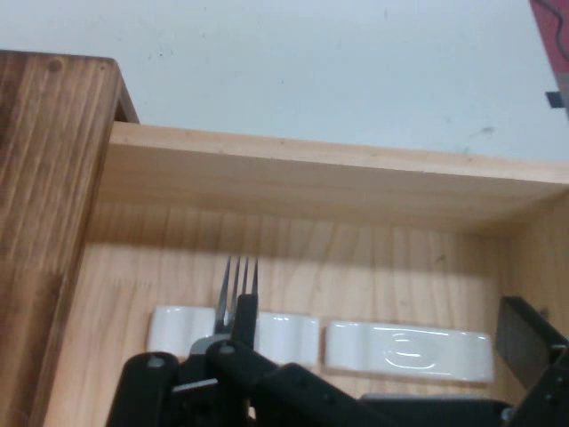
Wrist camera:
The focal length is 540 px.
> What's the depth to the spot at pixel (505, 184)?
(a) 0.088 m (b) 0.045 m (c) 0.334 m (d) 0.172 m
c
> The spot at pixel (532, 163) is it farther from camera than the spot at pixel (382, 253)?
(a) No (b) Yes
a
> Is the spot at pixel (327, 314) less than 0.77 m out from the lens?
(a) No (b) Yes
b
